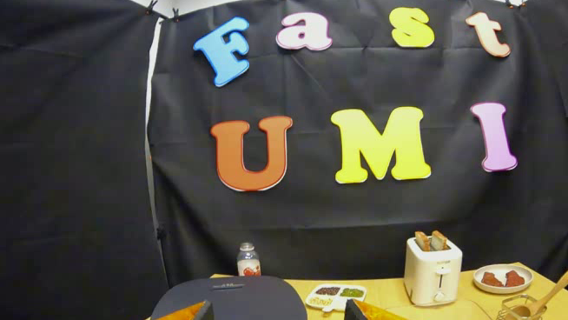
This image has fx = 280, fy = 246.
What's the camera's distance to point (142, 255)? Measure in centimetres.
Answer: 95.5cm
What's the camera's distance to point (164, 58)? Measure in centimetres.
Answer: 110.7cm
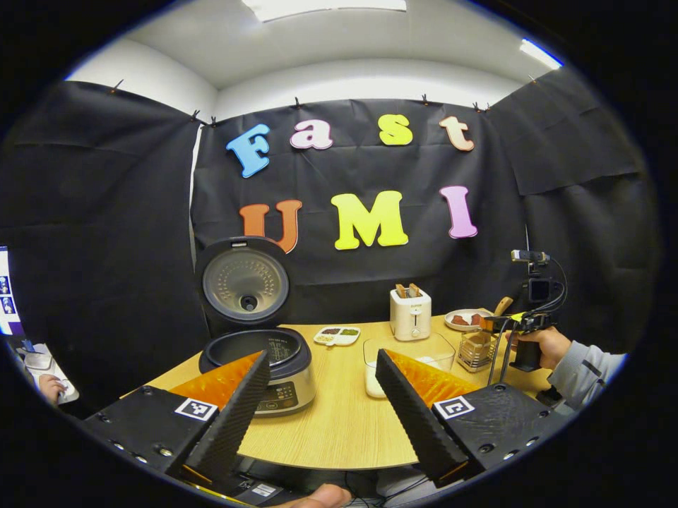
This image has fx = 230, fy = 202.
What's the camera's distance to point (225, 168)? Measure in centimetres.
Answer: 104.1cm
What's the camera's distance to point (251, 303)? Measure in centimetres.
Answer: 50.2cm
